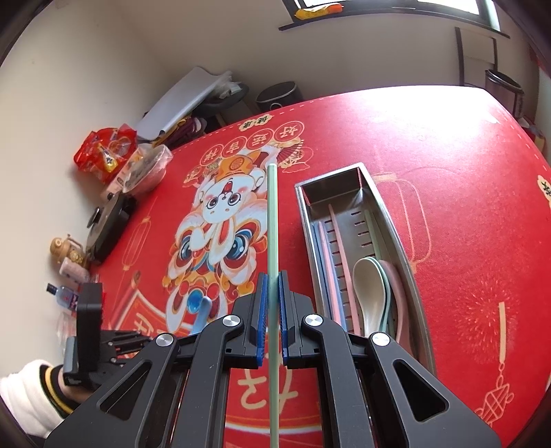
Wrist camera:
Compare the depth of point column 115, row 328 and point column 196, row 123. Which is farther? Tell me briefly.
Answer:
Point column 196, row 123, by depth.
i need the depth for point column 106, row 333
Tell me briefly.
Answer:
About 19.5 centimeters from the camera.
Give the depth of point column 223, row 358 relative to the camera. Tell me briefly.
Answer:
Its depth is about 6.0 centimeters.
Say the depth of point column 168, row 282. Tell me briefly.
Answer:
Its depth is about 34.3 centimeters.
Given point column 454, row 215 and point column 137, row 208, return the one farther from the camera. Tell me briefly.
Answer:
Point column 137, row 208, I'd say.
